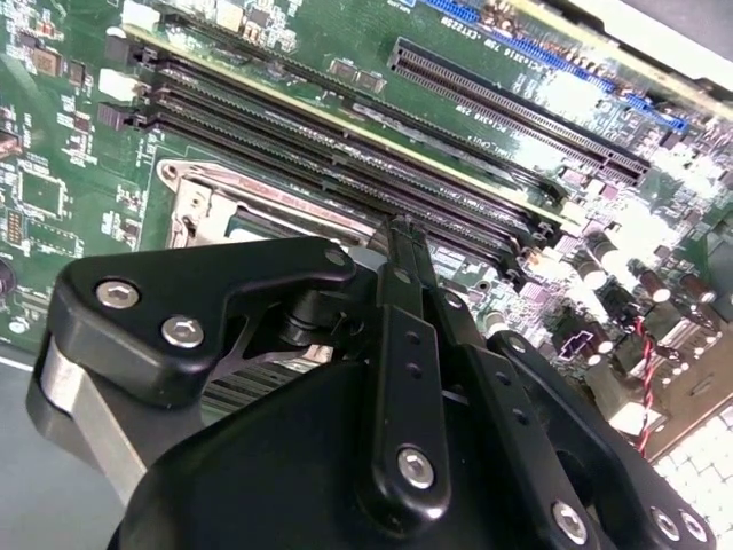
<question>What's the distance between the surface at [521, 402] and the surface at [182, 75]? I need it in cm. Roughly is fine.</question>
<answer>14 centimetres</answer>
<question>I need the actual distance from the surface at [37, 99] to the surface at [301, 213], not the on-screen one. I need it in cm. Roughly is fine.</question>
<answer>10 centimetres</answer>
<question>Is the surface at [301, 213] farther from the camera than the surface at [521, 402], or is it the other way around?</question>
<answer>the surface at [301, 213]</answer>
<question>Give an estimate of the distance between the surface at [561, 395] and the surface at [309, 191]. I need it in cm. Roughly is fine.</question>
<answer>10 centimetres</answer>
